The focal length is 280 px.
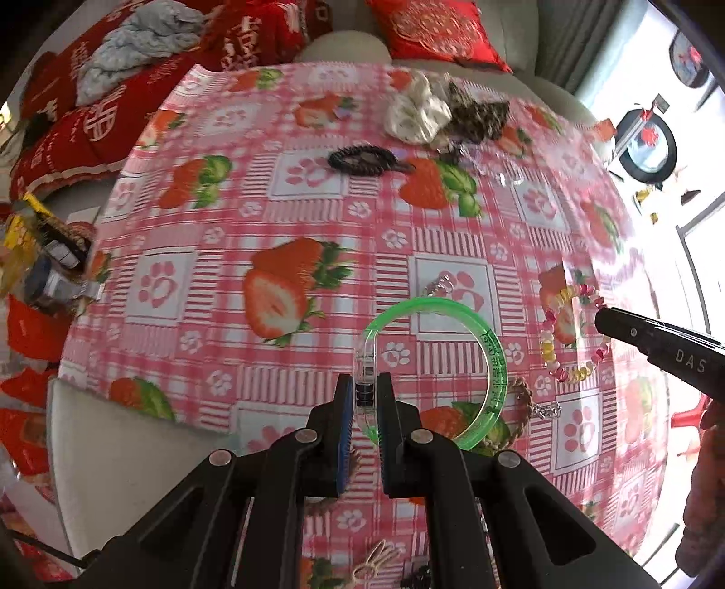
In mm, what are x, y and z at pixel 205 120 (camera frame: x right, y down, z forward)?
(-221, -262, 274)

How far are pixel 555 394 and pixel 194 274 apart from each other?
1.069ft

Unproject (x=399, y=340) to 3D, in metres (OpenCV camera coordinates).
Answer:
(0.025, 0.023, 0.200)

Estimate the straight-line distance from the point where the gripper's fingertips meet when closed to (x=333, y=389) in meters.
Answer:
0.062

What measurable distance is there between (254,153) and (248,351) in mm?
212

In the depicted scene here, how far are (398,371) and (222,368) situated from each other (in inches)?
5.03

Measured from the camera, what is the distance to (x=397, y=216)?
235mm

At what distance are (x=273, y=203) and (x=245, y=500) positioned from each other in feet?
0.763

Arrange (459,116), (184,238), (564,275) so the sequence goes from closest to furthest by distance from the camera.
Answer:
1. (184,238)
2. (564,275)
3. (459,116)

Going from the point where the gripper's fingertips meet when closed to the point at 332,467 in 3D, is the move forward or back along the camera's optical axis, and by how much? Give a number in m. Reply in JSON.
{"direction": "back", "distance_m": 0.060}

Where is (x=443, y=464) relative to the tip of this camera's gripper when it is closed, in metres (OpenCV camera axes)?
(0.022, 0.008, -0.064)

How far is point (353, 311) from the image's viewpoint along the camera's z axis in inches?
8.02

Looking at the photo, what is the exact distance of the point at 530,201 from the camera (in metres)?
0.261

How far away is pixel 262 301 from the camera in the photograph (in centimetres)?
20.1

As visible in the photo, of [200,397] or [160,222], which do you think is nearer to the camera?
[200,397]

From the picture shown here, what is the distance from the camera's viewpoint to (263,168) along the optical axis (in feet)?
0.802

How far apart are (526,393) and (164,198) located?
0.397 metres

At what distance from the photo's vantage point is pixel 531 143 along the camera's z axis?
0.305 metres

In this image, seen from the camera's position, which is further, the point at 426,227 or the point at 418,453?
the point at 426,227

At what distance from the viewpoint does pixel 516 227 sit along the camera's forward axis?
0.246 m

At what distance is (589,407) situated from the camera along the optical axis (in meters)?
0.191

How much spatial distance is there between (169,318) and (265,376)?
100 mm

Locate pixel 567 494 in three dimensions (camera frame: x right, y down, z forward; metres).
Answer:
(0.185, 0.170, 0.163)

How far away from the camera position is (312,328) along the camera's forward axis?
0.649 ft

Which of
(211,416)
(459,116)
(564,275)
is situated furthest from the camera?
(459,116)

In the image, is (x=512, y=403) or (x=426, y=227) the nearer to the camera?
(x=512, y=403)

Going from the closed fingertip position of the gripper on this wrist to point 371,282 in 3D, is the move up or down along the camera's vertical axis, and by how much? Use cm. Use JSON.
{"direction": "up", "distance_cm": 5.5}
